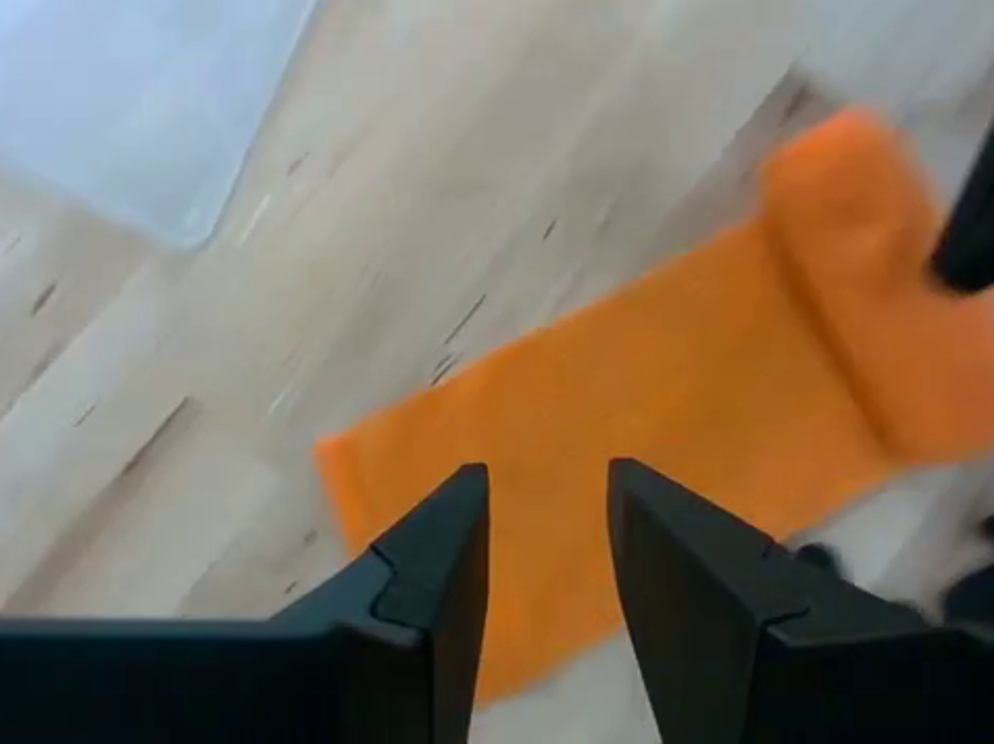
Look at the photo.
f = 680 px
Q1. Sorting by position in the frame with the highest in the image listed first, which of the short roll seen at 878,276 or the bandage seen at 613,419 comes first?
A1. the short roll

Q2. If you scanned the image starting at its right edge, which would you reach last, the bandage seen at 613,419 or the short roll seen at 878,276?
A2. the bandage

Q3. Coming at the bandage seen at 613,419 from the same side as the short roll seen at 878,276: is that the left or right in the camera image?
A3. right

